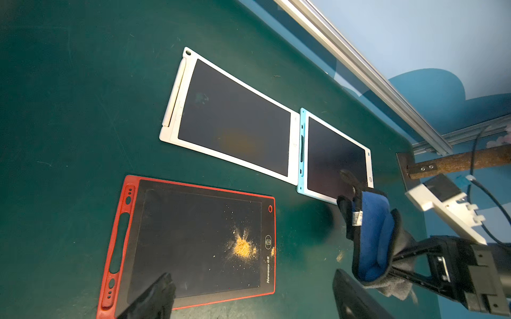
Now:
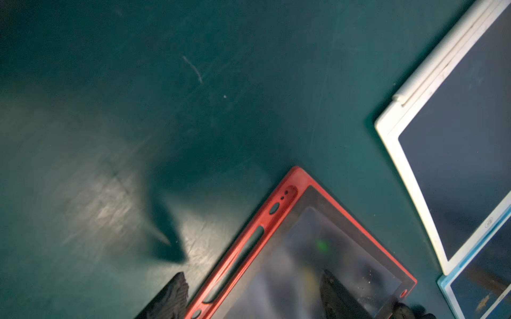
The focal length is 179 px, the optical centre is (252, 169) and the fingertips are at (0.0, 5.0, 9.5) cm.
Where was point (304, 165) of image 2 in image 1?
[132, 173]
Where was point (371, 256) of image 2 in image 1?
[219, 197]
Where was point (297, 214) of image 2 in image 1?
[143, 196]
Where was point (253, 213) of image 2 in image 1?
[116, 208]
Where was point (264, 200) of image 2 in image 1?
[118, 199]
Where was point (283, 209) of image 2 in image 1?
[132, 197]
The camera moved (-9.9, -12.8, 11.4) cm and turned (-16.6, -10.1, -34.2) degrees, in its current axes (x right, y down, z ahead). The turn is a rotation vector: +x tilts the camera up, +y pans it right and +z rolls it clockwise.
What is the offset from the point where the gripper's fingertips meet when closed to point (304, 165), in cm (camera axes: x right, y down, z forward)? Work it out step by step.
In image 1: (132, 173)
Lens distortion: small
Without the rotation = (132, 173) rotated by (16.6, 10.1, 34.2) degrees = (197, 65)
Disparity in x = 197 - 304 = -107 px
Pixels from centre = 197 - 252 = -55 px
Depth = (focal length × move right - pixels from centre × move ahead) / disparity = (179 × (-9.9) - (-55) × 11.4) / (-107) = (-1772.1 - (-627)) / (-107) = -1145.1 / (-107) = 10.7 cm
Right of the camera = (x - centre x) × depth / focal length = (304 - 252) × 10.7 / 179 = 3.1 cm
Down from the camera = (y - centre y) × depth / focal length = (165 - 169) × 10.7 / 179 = -0.2 cm
From the fingertips = (right, down, depth) - fingertips = (3.1, -0.2, 10.7) - (0.0, 5.0, 9.5) = (3.1, -5.2, 1.2) cm
Between the fingers? no
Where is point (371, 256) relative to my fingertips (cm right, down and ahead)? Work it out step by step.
In image 1: (219, 197)
Lens distortion: small
Without the rotation = (219, 197) rotated by (16.6, 10.1, 34.2) degrees = (254, 134)
Disparity in y = 134 - 256 = -122 px
Pixels from centre = 134 - 169 = -35 px
Depth = (focal length × move down - pixels from centre × move ahead) / disparity = (179 × (-12.8) - (-35) × 11.4) / (-122) = (-2291.2 - (-399)) / (-122) = -1892.2 / (-122) = 15.5 cm
Right of the camera ≈ 10.3 cm
Down from the camera ≈ 7.1 cm
From the fingertips = (right, down, depth) - fingertips = (10.3, 7.1, 15.5) - (0.0, 5.0, 9.5) = (10.3, 2.1, 6.0) cm
Between the fingers? no
